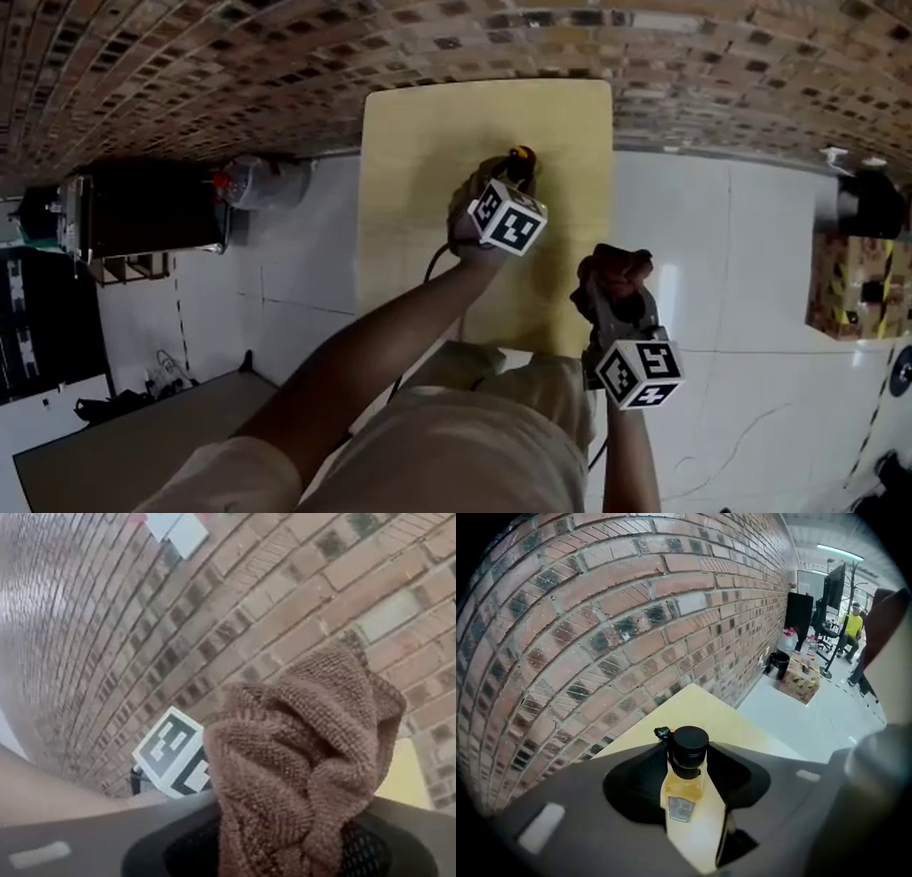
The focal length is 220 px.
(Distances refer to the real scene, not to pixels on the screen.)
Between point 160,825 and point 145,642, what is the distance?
0.683 meters

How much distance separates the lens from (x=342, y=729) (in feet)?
0.213

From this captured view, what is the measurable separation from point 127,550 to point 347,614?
0.635 meters

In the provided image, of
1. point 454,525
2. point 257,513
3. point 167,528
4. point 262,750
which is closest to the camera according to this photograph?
point 262,750

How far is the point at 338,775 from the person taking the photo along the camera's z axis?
61mm

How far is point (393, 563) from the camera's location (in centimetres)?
28.4

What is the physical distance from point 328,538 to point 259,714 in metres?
0.423

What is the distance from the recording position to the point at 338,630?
0.391 m

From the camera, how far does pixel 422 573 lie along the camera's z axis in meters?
0.262

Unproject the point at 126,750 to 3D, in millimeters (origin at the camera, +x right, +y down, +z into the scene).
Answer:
(-491, 265, 1058)

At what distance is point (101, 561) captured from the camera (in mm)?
653

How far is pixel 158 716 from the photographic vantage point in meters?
0.803

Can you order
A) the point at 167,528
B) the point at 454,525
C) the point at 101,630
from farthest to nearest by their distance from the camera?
the point at 101,630 > the point at 167,528 > the point at 454,525

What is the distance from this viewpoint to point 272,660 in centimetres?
49.4

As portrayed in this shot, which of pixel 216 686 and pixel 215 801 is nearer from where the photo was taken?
pixel 215 801

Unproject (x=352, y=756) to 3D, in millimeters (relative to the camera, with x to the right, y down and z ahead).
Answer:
(38, 20, 60)

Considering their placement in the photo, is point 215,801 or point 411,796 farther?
point 411,796

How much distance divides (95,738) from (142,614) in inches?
35.15

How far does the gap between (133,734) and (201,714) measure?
429mm

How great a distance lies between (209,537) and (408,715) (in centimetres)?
60.9

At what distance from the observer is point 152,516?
49.1 centimetres

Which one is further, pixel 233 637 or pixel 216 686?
pixel 216 686

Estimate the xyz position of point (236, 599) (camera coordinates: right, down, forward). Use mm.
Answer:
(12, -214, 476)
